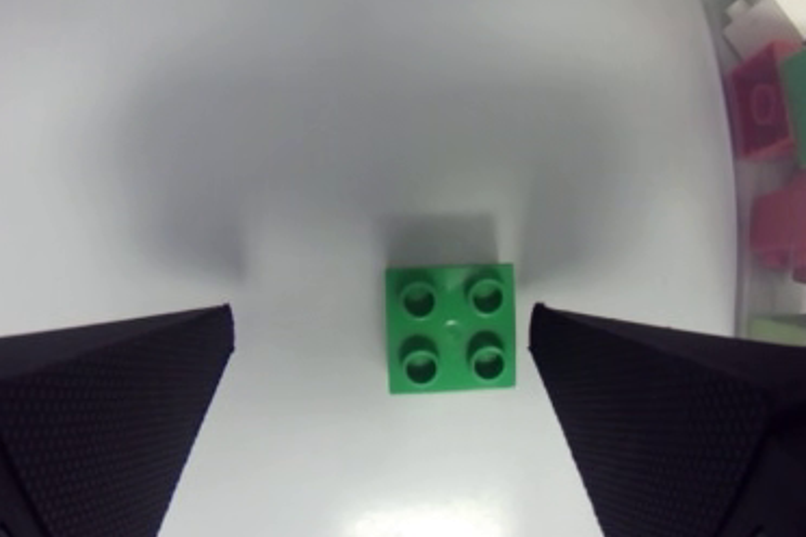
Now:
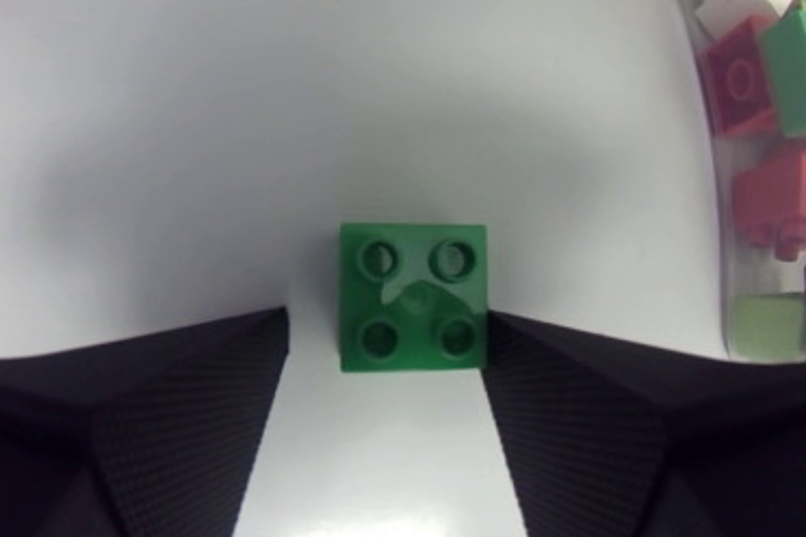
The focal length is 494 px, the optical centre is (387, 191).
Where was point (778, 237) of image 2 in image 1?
[792, 264]
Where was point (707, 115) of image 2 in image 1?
[731, 137]
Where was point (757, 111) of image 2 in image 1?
[777, 138]
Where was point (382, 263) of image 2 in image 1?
[421, 299]
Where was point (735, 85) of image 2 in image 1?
[758, 109]
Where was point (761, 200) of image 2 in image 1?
[778, 228]
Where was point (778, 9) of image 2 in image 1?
[803, 32]
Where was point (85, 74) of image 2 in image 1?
[146, 119]
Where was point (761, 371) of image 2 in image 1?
on the gripper
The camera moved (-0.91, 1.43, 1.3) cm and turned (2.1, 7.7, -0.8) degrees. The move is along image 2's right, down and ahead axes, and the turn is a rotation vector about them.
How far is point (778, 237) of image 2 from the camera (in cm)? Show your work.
Same point in image 1: (792, 264)
Lens distortion: too large to triangulate
Estimated depth: about 10.5 cm
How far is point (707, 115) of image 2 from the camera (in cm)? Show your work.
Same point in image 1: (731, 137)
Lens distortion: too large to triangulate
Estimated depth: about 13.9 cm
